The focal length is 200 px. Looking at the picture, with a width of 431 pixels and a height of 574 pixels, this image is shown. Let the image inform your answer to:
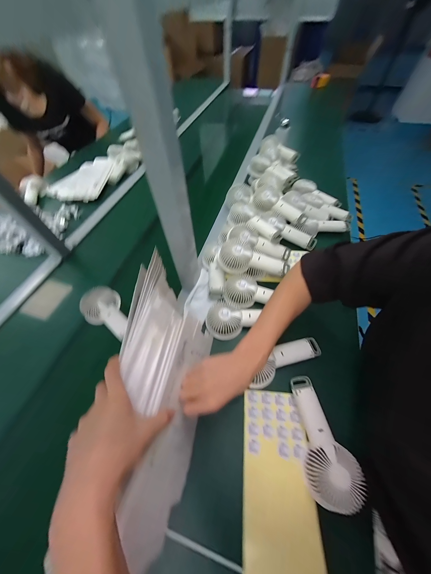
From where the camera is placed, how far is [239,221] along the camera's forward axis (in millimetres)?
568

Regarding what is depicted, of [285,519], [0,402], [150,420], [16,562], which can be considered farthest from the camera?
[0,402]

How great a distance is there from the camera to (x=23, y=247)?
61.8 centimetres

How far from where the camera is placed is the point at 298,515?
29.6 cm

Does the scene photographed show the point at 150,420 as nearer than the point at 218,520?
Yes

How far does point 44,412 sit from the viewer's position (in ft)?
1.941

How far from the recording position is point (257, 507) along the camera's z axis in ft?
0.990

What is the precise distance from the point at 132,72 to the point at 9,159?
1.991m

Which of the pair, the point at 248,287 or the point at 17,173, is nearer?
the point at 248,287

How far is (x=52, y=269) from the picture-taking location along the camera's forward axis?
1.957ft

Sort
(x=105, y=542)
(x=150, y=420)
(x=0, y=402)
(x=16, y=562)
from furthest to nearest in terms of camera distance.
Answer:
(x=0, y=402), (x=16, y=562), (x=150, y=420), (x=105, y=542)

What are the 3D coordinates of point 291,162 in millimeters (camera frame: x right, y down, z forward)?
(307, -502, 786)

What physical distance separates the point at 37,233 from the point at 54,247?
6.0 cm

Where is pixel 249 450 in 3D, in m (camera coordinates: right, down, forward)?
(0.061, 0.289, 0.346)

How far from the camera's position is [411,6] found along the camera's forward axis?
4.592 feet

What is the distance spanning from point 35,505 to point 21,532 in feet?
0.166

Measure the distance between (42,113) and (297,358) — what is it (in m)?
1.502

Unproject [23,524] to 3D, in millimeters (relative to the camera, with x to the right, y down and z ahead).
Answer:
(-376, 465, 383)

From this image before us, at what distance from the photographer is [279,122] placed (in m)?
0.837

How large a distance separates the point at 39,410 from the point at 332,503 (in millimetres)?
767

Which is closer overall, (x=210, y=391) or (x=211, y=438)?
(x=210, y=391)

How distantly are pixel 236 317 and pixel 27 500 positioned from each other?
597mm

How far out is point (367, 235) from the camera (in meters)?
1.541
